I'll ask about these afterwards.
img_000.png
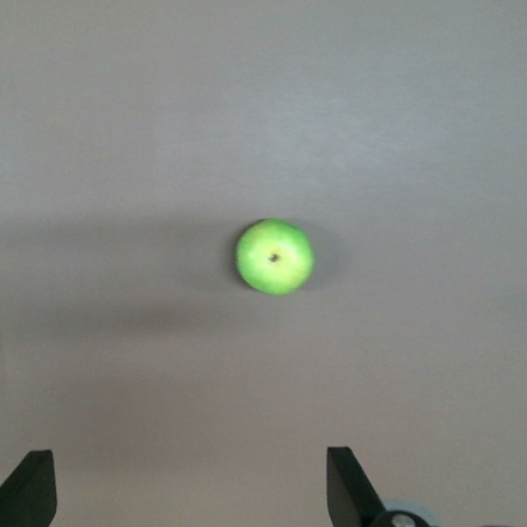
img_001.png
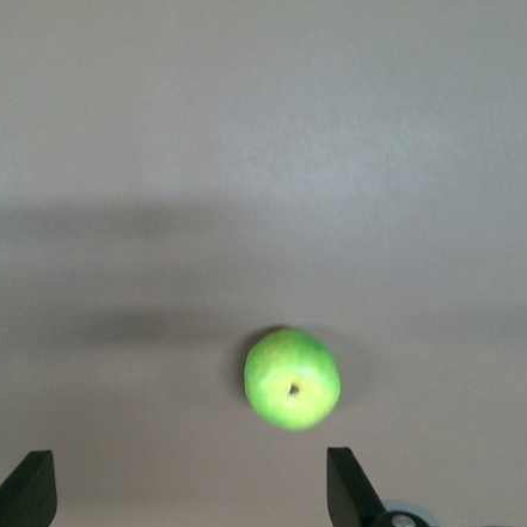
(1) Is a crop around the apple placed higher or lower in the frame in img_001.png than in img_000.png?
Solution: lower
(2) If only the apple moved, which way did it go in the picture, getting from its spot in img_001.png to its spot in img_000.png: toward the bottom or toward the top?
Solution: toward the top
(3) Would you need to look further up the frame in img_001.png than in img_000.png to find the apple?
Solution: no
